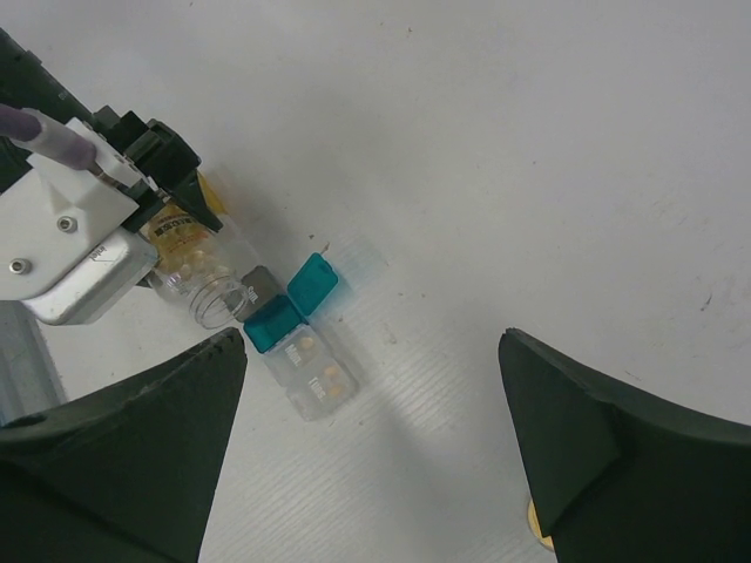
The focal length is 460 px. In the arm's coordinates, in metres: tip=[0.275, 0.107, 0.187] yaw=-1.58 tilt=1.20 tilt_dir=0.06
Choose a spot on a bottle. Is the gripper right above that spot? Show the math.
Bottle: pixel (194, 276)
Where the gripper would land: (421, 387)
Error right in the picture ≈ -0.131 m
Error up in the picture ≈ 0.062 m
Picture right, in the arm's axes = (cos(yaw), sin(yaw)) = (cos(-1.58), sin(-1.58)) = (-0.009, -1.000)
Picture up, in the arm's axes = (-sin(yaw), cos(yaw)) = (1.000, -0.009)
Move = error right · picture right + error up · picture up = -0.131 · (-0.009, -1.000) + 0.062 · (1.000, -0.009) = (0.063, 0.130) m
New position = tip + move = (0.275, 0.107) + (0.063, 0.130) = (0.338, 0.237) m
Length of the move = √(0.063² + 0.130²) = 0.144 m
Lined up (within 0.02 m)? 0.144 ≥ 0.02, so no
